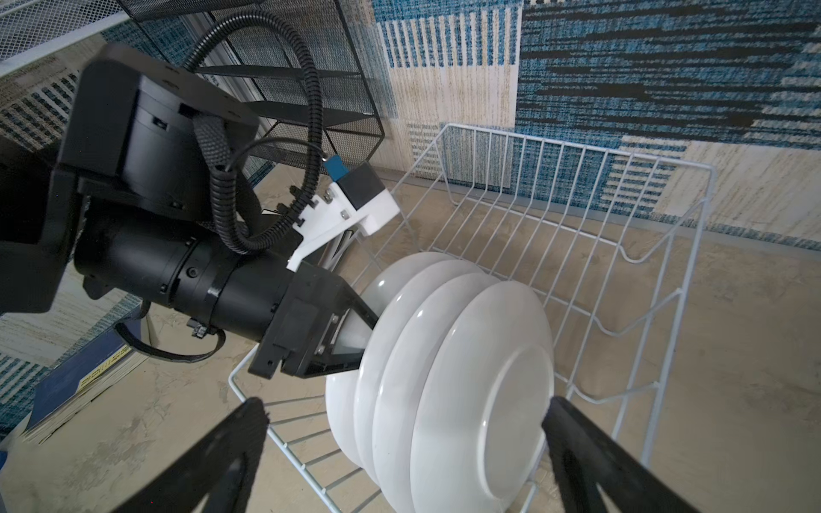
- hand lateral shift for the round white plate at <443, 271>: 3.2cm right.
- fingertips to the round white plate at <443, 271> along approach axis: 13.7cm.
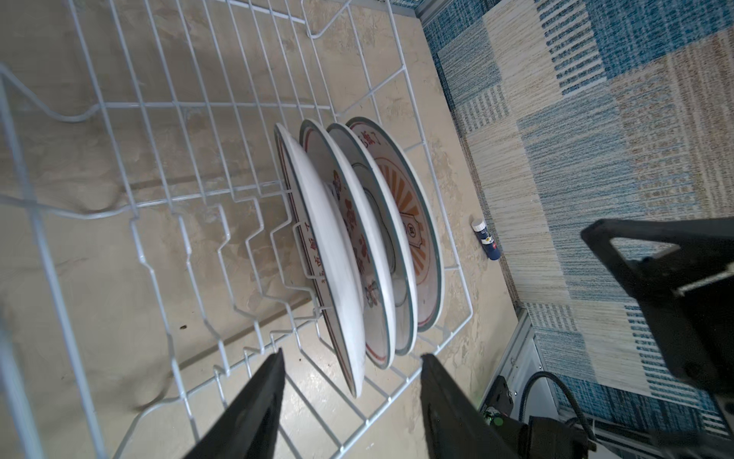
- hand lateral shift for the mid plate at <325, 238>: 1.2cm left.
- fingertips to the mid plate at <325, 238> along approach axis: 4.8cm.
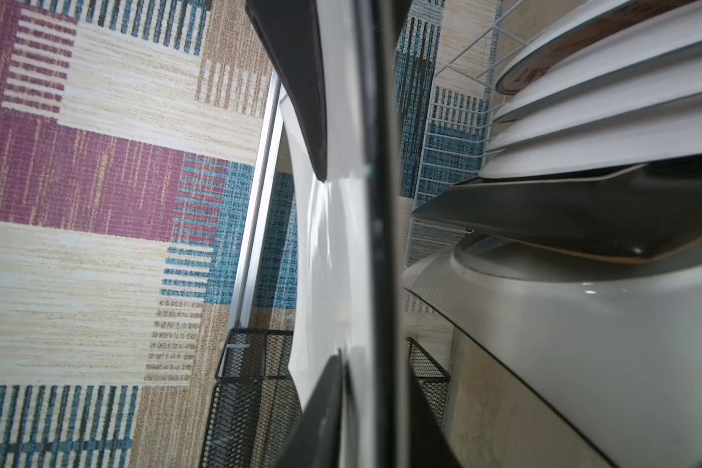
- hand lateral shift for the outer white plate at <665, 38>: 13.9cm right.
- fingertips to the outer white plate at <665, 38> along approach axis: 8.5cm.
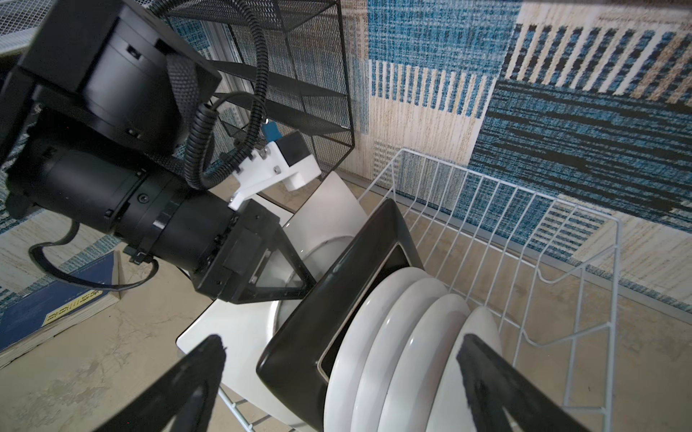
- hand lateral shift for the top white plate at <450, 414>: 7.9cm right.
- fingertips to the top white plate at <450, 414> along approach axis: 3.2cm.
